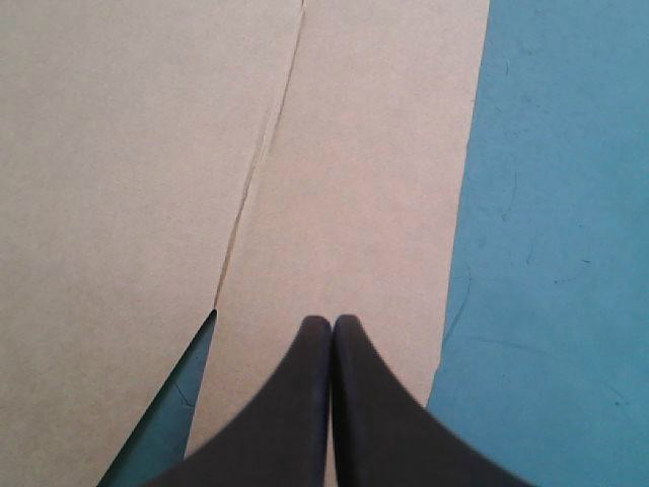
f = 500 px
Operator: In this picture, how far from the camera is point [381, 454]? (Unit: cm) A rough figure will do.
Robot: 7 centimeters
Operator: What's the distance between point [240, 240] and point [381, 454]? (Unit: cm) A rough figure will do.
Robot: 17 centimeters
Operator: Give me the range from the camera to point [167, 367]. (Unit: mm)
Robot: 212 millimeters
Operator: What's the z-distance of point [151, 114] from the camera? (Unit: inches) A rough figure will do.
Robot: 10 inches
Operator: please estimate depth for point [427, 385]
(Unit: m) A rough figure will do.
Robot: 0.22 meters
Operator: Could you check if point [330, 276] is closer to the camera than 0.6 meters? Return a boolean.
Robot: true
